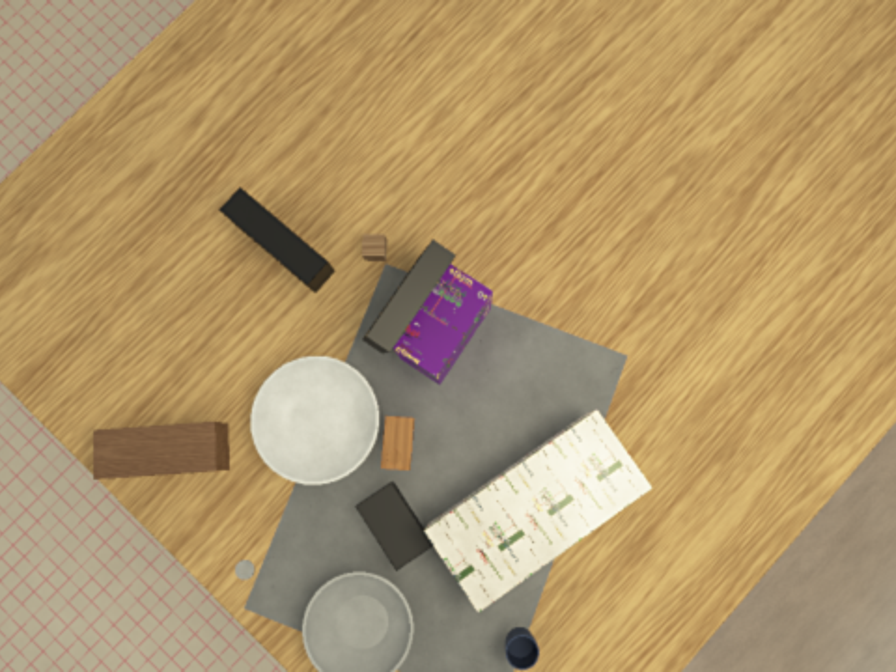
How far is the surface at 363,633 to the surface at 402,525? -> 5.2 inches
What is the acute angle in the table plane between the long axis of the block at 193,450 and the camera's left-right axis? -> 4°
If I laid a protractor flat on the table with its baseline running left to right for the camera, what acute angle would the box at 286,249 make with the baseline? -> 41°
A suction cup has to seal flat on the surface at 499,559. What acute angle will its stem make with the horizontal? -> 90°
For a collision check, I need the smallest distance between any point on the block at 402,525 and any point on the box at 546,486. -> 0.3 inches
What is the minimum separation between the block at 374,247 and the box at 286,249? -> 1.5 inches
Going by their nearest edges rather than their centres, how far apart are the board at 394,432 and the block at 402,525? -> 0.5 inches
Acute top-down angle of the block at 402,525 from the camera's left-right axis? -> 57°
